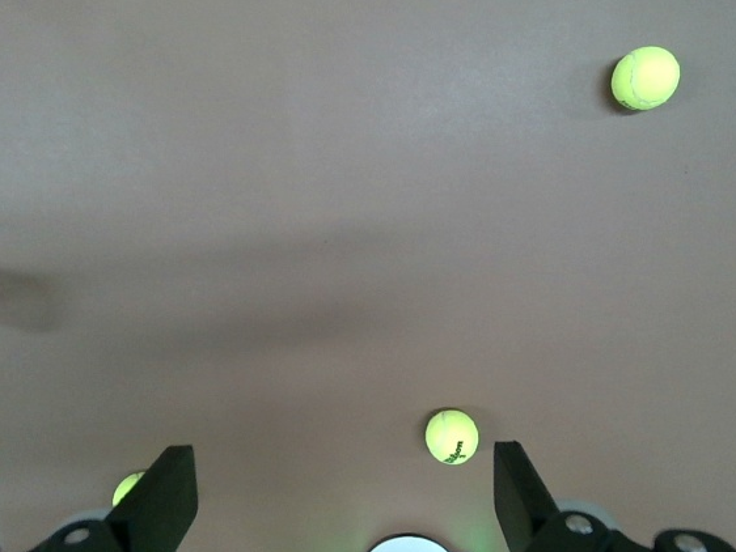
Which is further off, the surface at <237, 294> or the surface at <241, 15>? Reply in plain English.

The more distant is the surface at <237, 294>.

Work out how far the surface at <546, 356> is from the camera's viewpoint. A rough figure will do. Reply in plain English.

67 centimeters, roughly.

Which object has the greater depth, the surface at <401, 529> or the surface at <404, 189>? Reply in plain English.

The surface at <401, 529>, it's more distant.

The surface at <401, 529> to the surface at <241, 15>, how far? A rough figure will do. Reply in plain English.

Close to 73 centimeters.

